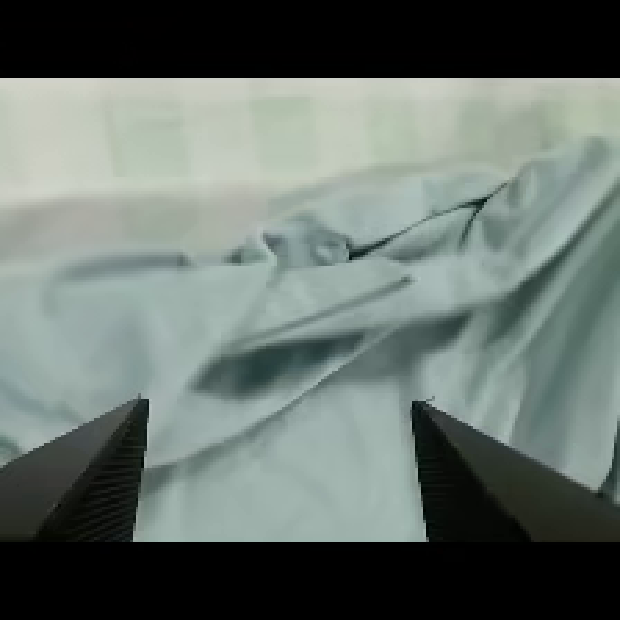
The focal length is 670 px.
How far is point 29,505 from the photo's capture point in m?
0.079

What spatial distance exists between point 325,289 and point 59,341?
5.71 inches

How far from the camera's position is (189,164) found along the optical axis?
335 millimetres

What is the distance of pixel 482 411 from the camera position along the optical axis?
0.435m

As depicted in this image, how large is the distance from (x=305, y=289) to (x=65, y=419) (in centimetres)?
14.3

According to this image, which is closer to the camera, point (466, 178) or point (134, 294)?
point (134, 294)

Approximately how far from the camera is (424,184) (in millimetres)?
420

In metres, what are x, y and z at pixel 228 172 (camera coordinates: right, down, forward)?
(-0.032, -0.077, 0.347)

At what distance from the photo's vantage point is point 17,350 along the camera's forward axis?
286 mm

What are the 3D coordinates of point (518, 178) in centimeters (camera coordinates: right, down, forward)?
(15.9, -9.9, 46.1)

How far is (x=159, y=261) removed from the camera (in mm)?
323

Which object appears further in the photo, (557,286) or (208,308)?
(557,286)

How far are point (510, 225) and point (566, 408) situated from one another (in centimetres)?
13.9

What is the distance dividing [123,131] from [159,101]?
0.086 feet

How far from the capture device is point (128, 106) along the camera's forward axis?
1.052 ft

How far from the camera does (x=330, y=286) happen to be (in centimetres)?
37.1

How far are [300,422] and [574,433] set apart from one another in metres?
0.234

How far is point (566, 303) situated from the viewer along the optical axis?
0.479 metres

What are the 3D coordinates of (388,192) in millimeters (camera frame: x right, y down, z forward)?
(61, -78, 403)

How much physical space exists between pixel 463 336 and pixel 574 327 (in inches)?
4.24

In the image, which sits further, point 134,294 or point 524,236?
point 524,236
